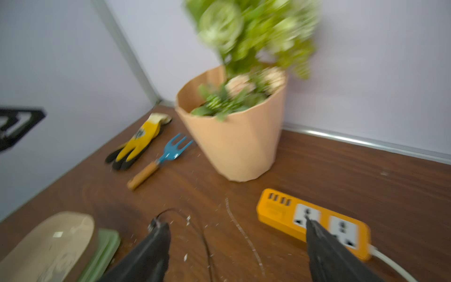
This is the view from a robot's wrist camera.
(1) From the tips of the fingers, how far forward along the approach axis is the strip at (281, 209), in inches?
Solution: I'd say 5.2 inches.
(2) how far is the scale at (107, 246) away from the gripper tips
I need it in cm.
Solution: The gap is 33.6 centimeters.
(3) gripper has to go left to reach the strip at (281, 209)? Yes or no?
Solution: no
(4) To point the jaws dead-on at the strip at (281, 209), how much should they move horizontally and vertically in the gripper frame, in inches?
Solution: The sideways and vertical offset from the gripper's axis to the strip at (281, 209) is 3.1 inches right and 5.0 inches down.
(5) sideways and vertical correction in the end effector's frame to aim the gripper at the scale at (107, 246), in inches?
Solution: It's 9.4 inches left and 8.1 inches down in the gripper's frame.
